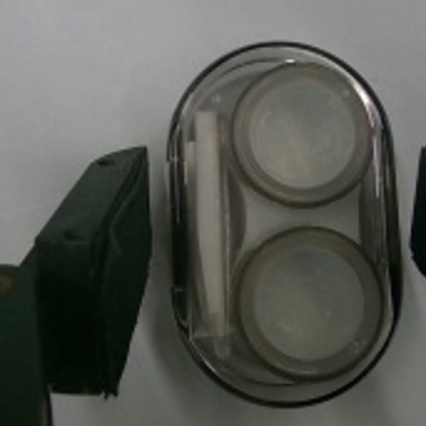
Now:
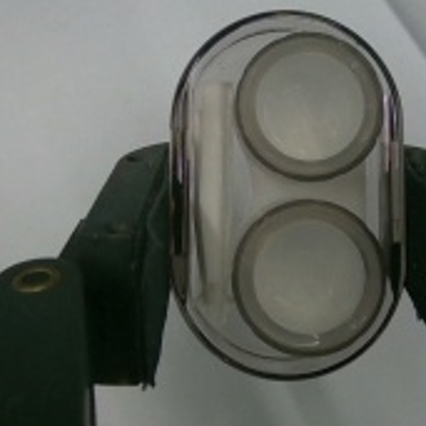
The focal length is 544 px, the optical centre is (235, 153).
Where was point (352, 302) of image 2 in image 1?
moved
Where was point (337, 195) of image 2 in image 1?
moved
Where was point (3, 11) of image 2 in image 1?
out of view
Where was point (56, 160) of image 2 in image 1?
[166, 17]
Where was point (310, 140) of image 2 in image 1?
moved
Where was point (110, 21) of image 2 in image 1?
out of view
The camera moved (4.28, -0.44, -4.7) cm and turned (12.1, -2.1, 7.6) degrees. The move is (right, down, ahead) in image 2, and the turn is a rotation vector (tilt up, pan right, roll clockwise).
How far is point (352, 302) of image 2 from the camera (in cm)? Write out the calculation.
Same point in image 1: it moved, so can't triangulate
Estimated depth ≈ 7.9 cm
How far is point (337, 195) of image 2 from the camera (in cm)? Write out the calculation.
Same point in image 1: it moved, so can't triangulate
Estimated depth ≈ 8.1 cm
